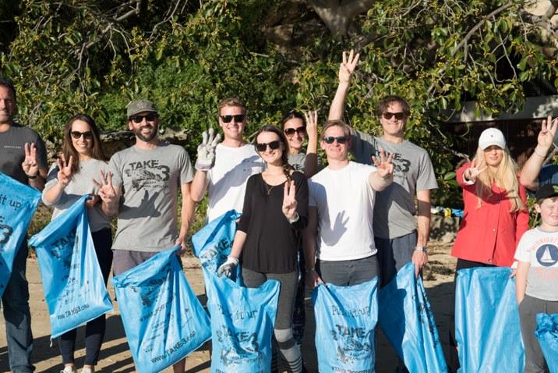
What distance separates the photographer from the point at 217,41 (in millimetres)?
7928

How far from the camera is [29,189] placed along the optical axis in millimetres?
4334

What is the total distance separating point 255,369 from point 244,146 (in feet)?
4.36

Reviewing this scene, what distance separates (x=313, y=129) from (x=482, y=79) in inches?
159

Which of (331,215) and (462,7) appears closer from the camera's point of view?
(331,215)

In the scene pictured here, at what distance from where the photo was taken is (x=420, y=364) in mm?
4269

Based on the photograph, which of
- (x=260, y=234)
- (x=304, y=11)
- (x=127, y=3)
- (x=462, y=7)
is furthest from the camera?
(x=304, y=11)

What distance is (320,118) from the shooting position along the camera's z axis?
8.16 meters

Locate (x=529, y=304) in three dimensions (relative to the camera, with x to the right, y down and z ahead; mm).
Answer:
(1389, 655, 4123)

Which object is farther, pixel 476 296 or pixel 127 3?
pixel 127 3

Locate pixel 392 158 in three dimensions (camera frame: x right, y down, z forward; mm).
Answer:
(619, -156, 4017)

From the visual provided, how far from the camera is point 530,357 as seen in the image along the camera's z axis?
163 inches

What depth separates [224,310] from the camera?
3.91 metres

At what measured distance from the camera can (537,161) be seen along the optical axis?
424 centimetres

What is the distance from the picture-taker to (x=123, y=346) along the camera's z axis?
17.6 feet

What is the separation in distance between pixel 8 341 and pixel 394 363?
2552mm

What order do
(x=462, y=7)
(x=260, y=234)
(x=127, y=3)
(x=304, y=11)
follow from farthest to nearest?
(x=304, y=11), (x=127, y=3), (x=462, y=7), (x=260, y=234)

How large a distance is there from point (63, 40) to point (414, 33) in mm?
4278

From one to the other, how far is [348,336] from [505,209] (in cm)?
120

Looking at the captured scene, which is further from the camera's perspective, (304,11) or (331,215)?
(304,11)

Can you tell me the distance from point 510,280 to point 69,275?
8.49 feet

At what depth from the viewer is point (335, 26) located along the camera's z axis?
10.2m

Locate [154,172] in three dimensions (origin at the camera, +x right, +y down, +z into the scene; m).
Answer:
(-0.72, -0.08, 4.23)
